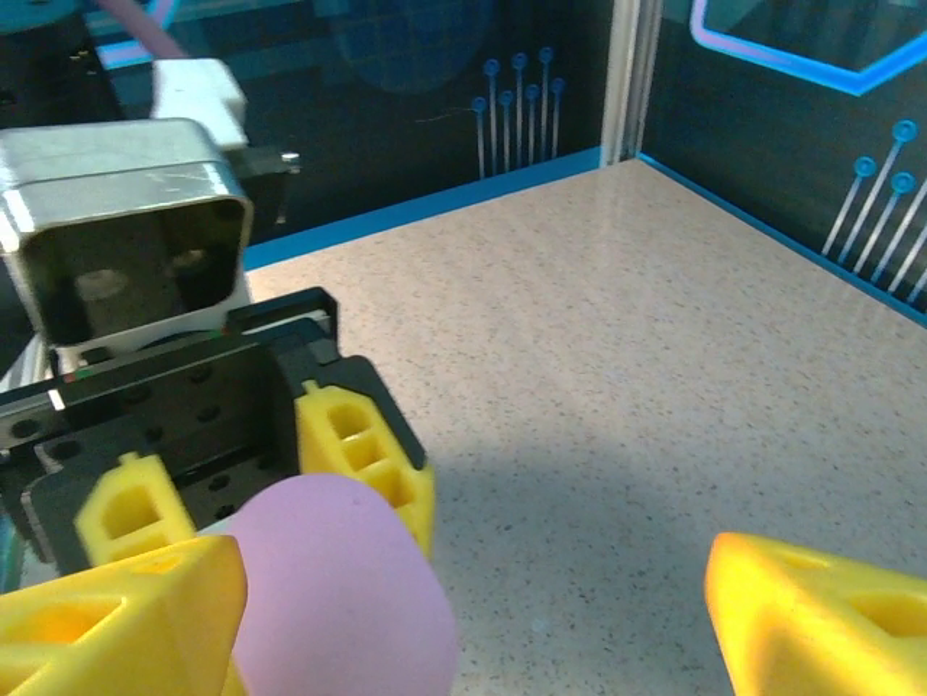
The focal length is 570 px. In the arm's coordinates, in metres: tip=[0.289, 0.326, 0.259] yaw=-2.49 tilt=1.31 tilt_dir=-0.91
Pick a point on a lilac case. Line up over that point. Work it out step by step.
Lilac case: at (341, 595)
Going straight down, the gripper lands: below the picture
Error right in the picture ≈ -0.025 m
Error up in the picture ≈ 0.003 m
Picture right, in the arm's axes = (cos(yaw), sin(yaw)) = (cos(-2.49), sin(-2.49)) = (-0.795, -0.606)
Picture up, in the arm's axes = (-sin(yaw), cos(yaw)) = (0.606, -0.795)
Move = error right × picture right + error up × picture up = -0.025 × (-0.795, -0.606) + 0.003 × (0.606, -0.795) = (0.022, 0.013) m
Target = tip + move = (0.289, 0.326) + (0.022, 0.013) = (0.311, 0.339) m
Distance to move = √(0.022² + 0.013²) = 0.026 m
Lined up to begin with (within 0.02 m)? 0.026 ≥ 0.02, so no
